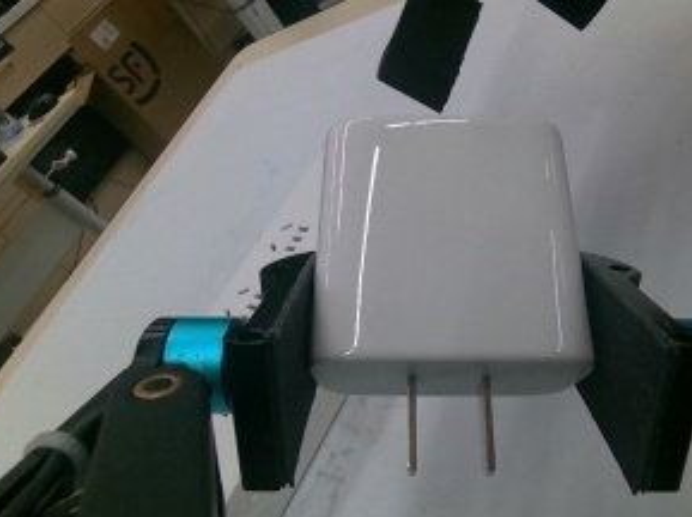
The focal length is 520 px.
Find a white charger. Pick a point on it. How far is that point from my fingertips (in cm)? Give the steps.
Where the fingertips would meet: pixel (445, 315), depth ≈ 11.2 cm
White charger: pixel (451, 312), depth ≈ 9.4 cm
Ahead = object depth - fingertip depth = 9.4 - 11.2 = -1.8 cm
Right of the fingertips ≈ -0.1 cm
Down from the fingertips ≈ -0.2 cm
Straight-line distance = sqrt(ahead^2 + right^2 + down^2) = sqrt((-1.8)^2 + (-0.1)^2 + (-0.2)^2) = 1.8 cm
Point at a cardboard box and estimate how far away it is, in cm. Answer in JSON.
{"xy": [156, 65], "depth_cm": 248.0}
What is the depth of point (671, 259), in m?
0.19
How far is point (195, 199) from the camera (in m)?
0.44
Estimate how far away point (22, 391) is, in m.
0.39
